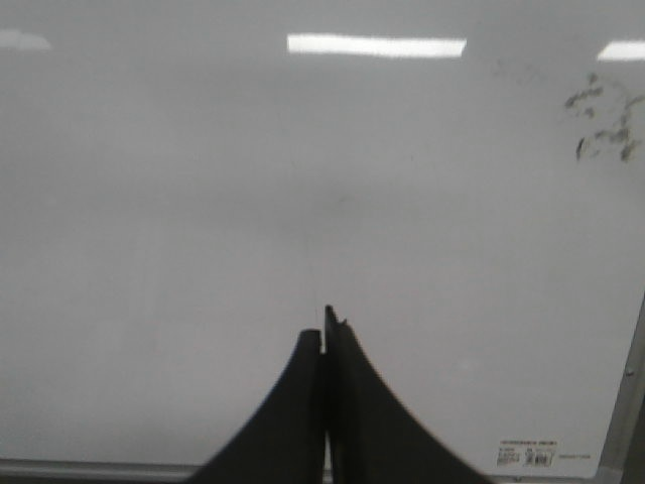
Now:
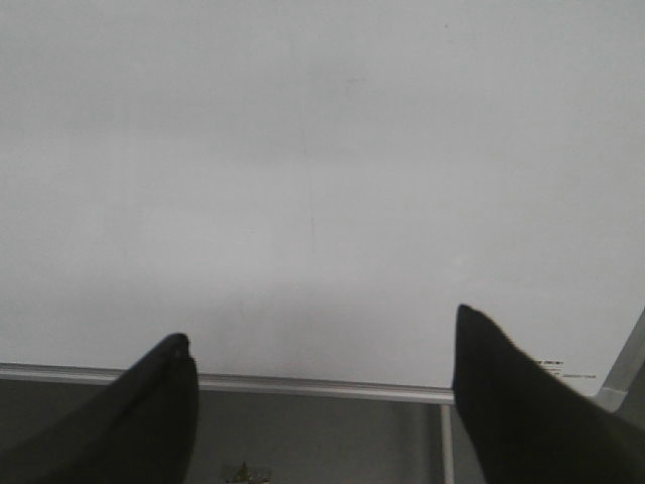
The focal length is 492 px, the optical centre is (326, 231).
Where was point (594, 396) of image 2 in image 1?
[592, 477]
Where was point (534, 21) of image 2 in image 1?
[481, 148]
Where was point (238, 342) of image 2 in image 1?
hidden
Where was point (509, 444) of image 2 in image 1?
on the gripper
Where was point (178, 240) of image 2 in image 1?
[203, 333]
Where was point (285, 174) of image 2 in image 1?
[294, 272]
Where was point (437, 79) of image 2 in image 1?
[412, 192]
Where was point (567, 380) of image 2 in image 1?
[563, 461]
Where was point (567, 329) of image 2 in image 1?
[555, 408]
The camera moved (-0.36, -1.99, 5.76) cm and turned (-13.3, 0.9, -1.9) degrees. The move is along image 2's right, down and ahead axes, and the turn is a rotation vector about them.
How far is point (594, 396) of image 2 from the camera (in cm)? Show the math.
Same point in image 1: (592, 477)
Lens distortion: small
Corrected for the turn = (592, 477) rotated by (13.3, -0.9, 1.9) degrees = (555, 353)
Parallax in y = 353 - 396 = -43 px
Pixels from centre = 353 - 231 = 122 px
Depth = (focal length * move down - pixels from centre * move ahead) / parallax = (492 * (-1.99) - 122 * 5.76) / (-43) = (-979.08 - 702.72) / (-43) = -1681.8 / (-43) = 39.1 cm
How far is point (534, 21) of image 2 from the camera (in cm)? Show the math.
Same point in image 1: (481, 148)
Lens distortion: small
Corrected for the turn = (481, 148) rotated by (13.3, -0.9, 1.9) degrees = (488, 30)
Parallax in x = 488 - 534 = -46 px
Pixels from centre = 488 - 326 = 162 px
Depth = (focal length * move right - pixels from centre * move ahead) / parallax = (492 * (-0.36) - 162 * 5.76) / (-46) = (-177.12 - 933.12) / (-46) = -1110.24 / (-46) = 24.1 cm
